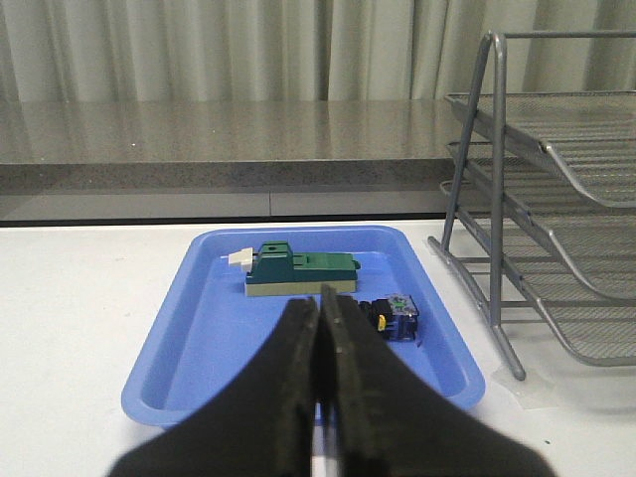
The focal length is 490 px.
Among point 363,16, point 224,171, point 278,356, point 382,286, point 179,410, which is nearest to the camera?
point 278,356

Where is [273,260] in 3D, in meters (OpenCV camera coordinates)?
(-0.048, 0.047, 0.515)

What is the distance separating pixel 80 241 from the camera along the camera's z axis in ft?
2.211

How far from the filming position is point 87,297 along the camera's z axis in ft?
1.760

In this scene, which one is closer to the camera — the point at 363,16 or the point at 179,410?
the point at 179,410

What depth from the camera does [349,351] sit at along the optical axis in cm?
8.7

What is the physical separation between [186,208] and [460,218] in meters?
0.400

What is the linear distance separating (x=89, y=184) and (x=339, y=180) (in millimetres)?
361

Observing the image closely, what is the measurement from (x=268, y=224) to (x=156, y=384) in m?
0.374

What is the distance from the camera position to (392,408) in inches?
2.72

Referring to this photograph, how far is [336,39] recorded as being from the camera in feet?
4.058

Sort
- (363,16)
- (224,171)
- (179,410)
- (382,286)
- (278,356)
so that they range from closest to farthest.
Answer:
(278,356) < (179,410) < (382,286) < (224,171) < (363,16)

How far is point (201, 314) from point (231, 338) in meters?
0.054

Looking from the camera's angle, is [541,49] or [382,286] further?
[541,49]

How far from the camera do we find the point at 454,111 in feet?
1.918

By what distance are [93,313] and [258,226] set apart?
0.269m

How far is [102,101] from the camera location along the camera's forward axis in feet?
4.188

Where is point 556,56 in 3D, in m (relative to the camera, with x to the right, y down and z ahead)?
(0.628, -0.425, 1.302)

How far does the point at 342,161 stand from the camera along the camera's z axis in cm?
70.7

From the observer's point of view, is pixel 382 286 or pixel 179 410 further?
pixel 382 286

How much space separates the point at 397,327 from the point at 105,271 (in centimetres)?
36.3

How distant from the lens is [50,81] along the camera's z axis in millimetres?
1287

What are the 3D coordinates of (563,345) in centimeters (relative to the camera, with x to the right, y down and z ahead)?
(18.1, 9.5, 36.3)
